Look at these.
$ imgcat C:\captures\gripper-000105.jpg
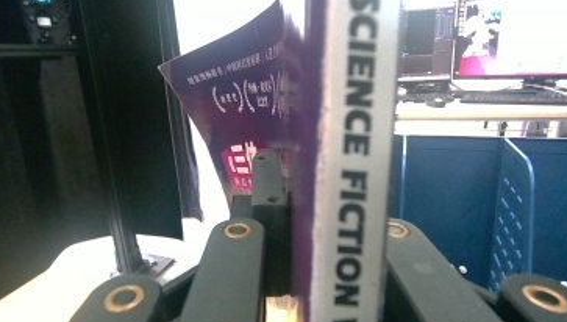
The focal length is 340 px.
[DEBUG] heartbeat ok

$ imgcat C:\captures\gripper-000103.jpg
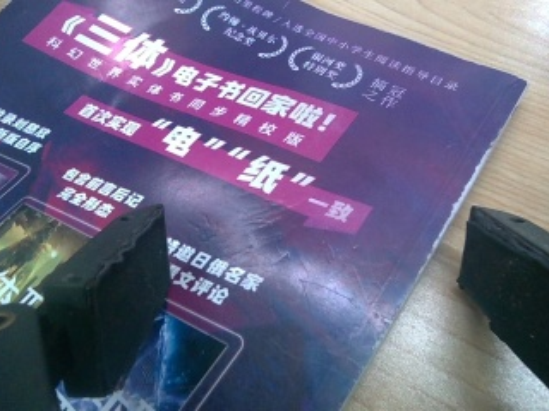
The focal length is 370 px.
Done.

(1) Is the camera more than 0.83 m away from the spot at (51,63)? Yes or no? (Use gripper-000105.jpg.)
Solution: Yes
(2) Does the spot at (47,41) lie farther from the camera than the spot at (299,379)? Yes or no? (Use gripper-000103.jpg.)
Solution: Yes
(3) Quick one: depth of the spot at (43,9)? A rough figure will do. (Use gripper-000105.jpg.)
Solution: Approx. 1.2 m
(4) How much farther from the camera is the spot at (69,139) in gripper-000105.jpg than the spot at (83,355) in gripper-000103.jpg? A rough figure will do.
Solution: 1.3 m
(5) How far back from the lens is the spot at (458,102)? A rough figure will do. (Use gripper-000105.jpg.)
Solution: Approx. 1.5 m
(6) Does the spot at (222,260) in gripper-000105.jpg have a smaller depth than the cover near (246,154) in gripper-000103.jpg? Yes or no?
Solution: Yes
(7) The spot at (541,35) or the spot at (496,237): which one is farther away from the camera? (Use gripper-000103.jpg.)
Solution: The spot at (541,35)
